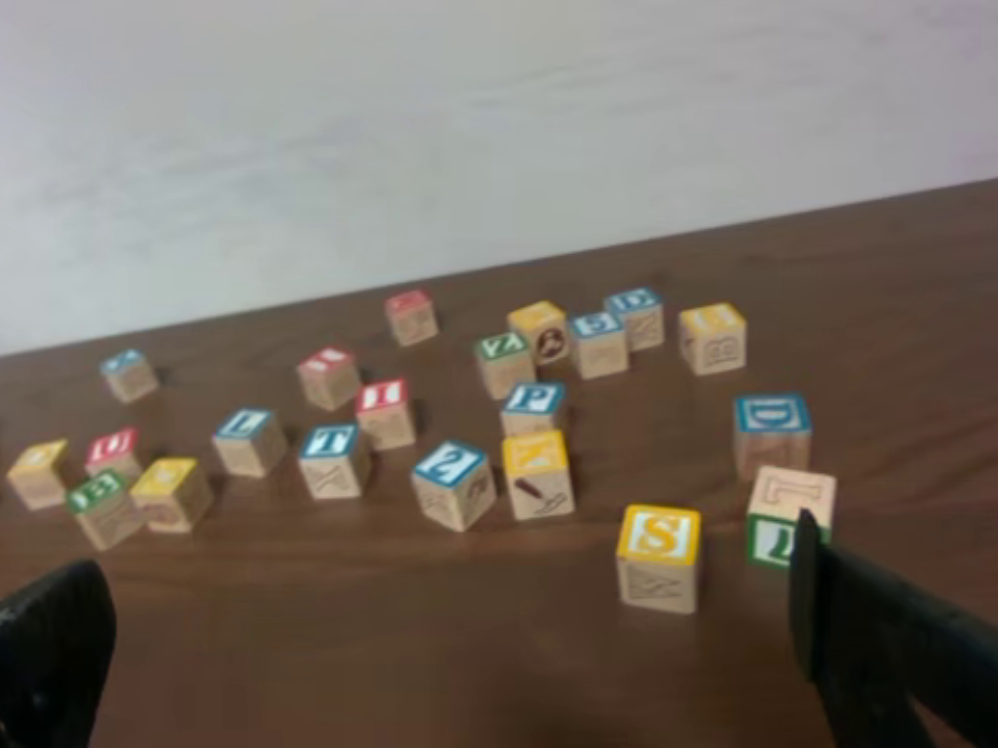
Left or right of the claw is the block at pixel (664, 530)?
The answer is right.
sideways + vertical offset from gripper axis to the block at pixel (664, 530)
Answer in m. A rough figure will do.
Shift 0.09 meters right and 0.10 meters down.
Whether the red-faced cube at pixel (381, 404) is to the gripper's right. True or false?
false
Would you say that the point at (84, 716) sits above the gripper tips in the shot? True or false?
False.
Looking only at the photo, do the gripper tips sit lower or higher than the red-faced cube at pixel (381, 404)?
In the photo, the gripper tips appear lower than the red-faced cube at pixel (381, 404).
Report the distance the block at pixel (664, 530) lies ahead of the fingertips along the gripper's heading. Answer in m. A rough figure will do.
Around 0.15 meters forward.
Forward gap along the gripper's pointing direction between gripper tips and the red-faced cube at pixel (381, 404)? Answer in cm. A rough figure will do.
I'd say 29 centimeters.
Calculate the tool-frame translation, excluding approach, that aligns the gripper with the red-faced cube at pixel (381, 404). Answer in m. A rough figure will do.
Go 0.04 meters left and 0.11 meters down.
